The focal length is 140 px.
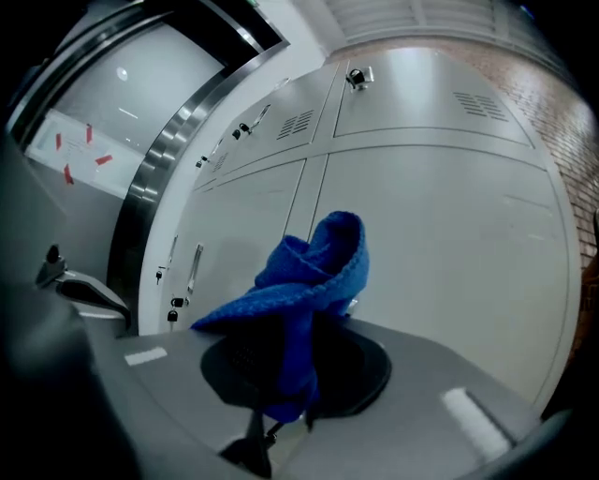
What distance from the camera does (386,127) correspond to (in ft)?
0.405

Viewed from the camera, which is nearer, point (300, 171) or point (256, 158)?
point (300, 171)

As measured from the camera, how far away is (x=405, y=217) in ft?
0.312

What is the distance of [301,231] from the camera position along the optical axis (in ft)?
0.467

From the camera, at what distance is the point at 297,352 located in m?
0.082

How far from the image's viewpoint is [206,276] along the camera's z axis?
22.3cm

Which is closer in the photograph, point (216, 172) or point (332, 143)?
point (332, 143)

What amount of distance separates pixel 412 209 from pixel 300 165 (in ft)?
0.458

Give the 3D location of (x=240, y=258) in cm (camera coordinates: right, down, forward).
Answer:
(-8.2, 2.5, 18.2)

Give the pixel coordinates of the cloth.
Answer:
[305, 290]

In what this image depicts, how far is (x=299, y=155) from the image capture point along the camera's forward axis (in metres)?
0.181

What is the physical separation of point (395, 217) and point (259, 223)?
0.152 meters

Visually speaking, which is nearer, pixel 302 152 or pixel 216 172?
pixel 302 152

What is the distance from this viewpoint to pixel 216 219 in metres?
0.257

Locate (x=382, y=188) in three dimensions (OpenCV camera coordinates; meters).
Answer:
(0.072, -0.045, 0.111)

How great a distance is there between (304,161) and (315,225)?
97mm

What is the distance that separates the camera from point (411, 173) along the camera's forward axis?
0.326ft

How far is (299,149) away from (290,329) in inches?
8.52
